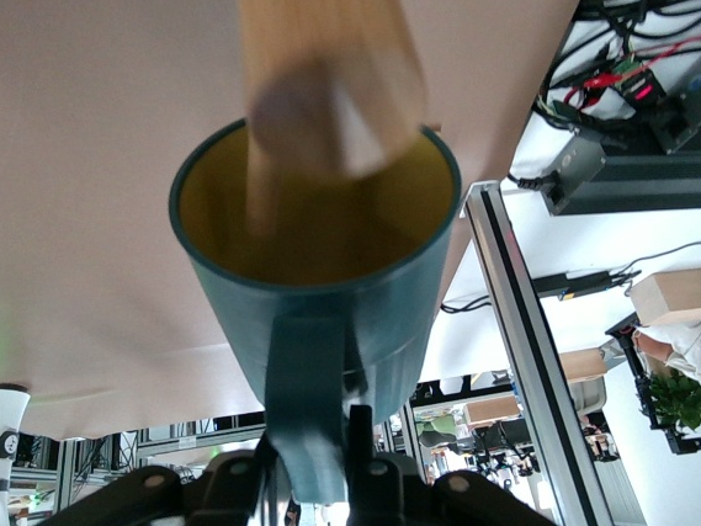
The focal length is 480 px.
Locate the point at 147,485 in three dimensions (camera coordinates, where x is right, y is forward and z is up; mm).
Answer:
(-46, 108, -51)

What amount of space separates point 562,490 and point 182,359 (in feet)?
2.753

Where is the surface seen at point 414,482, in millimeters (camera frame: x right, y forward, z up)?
(16, 119, -55)

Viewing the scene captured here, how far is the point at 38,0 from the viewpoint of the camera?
0.327m

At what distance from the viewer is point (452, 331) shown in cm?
122.9

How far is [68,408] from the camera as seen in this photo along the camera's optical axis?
4.164 feet

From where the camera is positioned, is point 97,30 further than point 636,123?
No

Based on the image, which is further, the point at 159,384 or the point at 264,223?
the point at 159,384

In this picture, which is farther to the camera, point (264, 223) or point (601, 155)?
point (601, 155)

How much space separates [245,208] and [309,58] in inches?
2.65

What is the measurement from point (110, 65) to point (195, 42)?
72mm

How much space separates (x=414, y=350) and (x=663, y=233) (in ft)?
3.040

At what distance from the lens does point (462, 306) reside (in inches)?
41.32

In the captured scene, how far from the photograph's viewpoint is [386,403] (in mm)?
162

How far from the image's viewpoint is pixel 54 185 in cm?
49.2

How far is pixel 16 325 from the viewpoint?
0.770 meters

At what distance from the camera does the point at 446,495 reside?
0.105m
